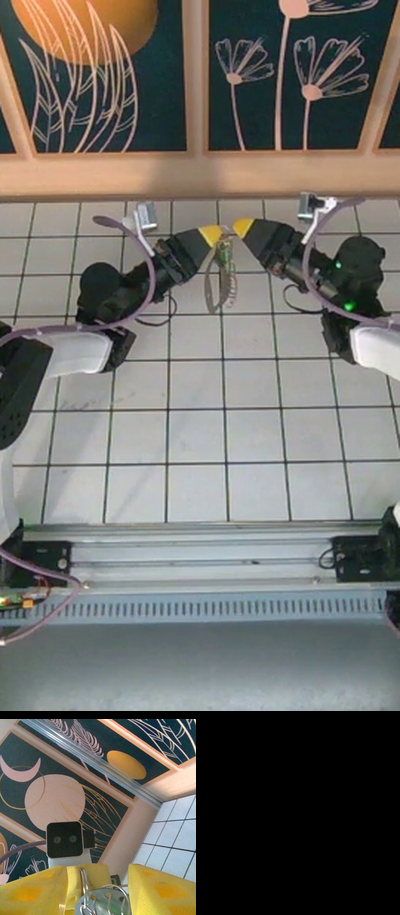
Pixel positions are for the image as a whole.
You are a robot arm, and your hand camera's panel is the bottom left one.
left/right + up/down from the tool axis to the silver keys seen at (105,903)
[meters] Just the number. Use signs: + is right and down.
0.005, 0.031
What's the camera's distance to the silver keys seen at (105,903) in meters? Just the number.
0.112
